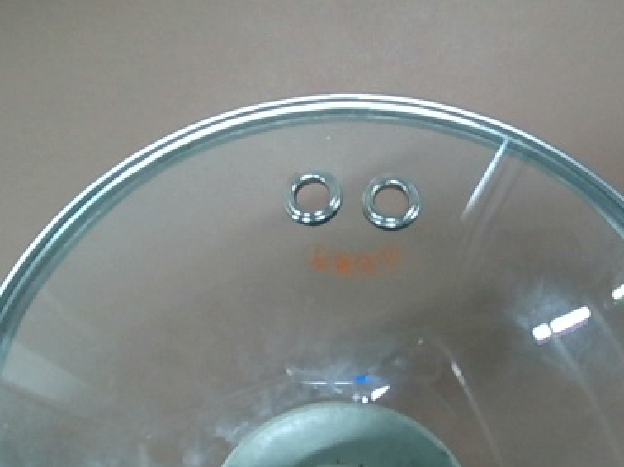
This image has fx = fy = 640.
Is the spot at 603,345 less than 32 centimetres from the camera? Yes.
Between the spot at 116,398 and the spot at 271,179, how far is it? About 0.083 metres.
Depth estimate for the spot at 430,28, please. About 0.402 metres.
